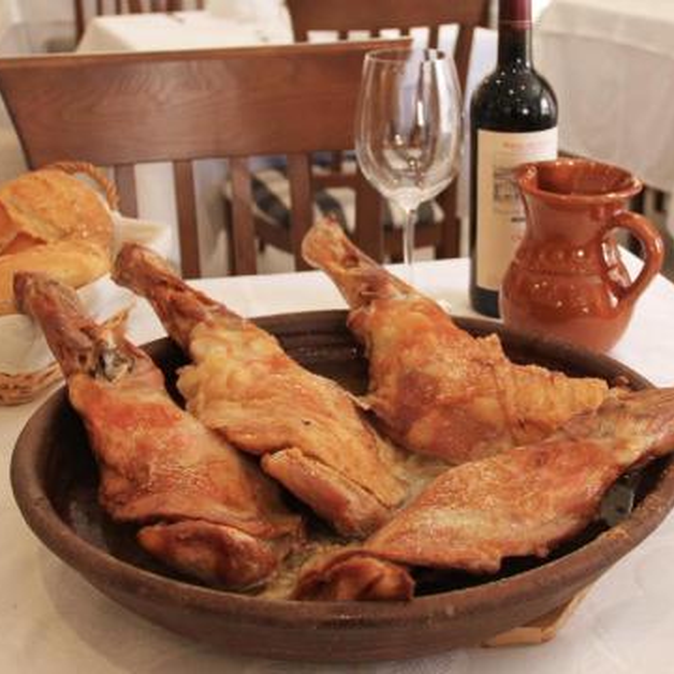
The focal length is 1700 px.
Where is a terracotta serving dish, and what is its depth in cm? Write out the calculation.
Pixel: (293, 620)
Edge pixels: (29, 525), (641, 536)
Span in pixels = √((641 − 29)² + (536 − 525)²) = 612 px
Actual span ≈ 35.6 cm
Depth = focal length × actual span / span in pixels = 1700 × 35.6 / 612 = 98.9 cm
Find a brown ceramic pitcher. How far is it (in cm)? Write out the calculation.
Pixel: (577, 253)
Edge pixels: (571, 341), (583, 160)
Span in pixels = √((583 − 571)² + (341 − 160)²) = 181 px
Actual span ≈ 14.5 cm
Depth = focal length × actual span / span in pixels = 1700 × 14.5 / 181 = 136.2 cm
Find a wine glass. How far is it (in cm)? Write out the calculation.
Pixel: (409, 130)
Edge pixels: (409, 49), (409, 279)
Span in pixels = 279 − 49 = 230 px
Actual span ≈ 19.8 cm
Depth = focal length × actual span / span in pixels = 1700 × 19.8 / 230 = 146.3 cm
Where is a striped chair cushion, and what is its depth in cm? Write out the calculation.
Pixel: (322, 201)
Edge pixels: (223, 190), (442, 218)
Span in pixels = √((442 − 223)² + (218 − 190)²) = 221 px
Actual span ≈ 36.4 cm
Depth = focal length × actual span / span in pixels = 1700 × 36.4 / 221 = 280.0 cm
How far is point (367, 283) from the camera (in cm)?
129.3
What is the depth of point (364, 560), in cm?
97.2
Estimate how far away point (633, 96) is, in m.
3.543
